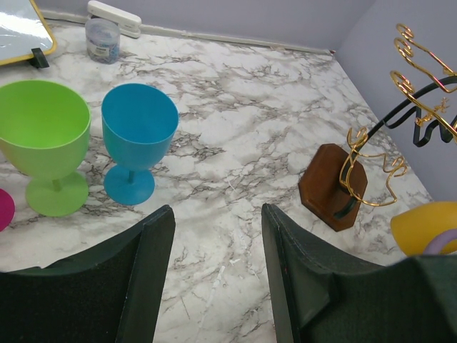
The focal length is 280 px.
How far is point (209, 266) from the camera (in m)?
0.415
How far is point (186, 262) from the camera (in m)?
0.405
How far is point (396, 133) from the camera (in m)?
0.817
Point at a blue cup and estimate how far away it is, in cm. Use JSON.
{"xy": [140, 117], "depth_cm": 35.3}
